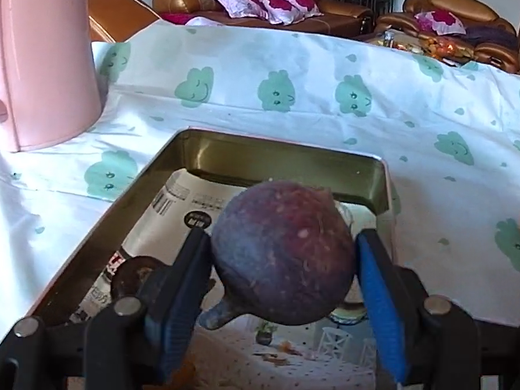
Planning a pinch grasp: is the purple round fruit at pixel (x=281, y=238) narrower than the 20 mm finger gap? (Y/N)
N

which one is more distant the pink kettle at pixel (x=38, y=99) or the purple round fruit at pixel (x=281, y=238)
The pink kettle is more distant.

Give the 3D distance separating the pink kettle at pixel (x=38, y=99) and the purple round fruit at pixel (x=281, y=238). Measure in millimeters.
Somewhere around 299 mm.

